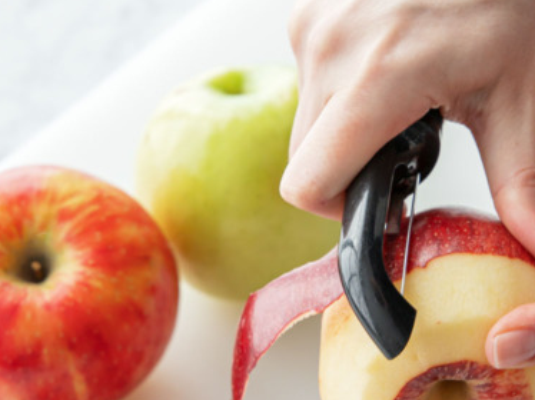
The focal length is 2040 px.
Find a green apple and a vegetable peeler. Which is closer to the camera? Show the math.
Green apple: at (228, 180), depth ≈ 67.4 cm
Vegetable peeler: at (385, 219), depth ≈ 57.6 cm
Compare the depths: 57.6 < 67.4
Closer to the camera: vegetable peeler
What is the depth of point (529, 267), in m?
0.59
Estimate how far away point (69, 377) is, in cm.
65.3
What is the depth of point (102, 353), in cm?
65.2
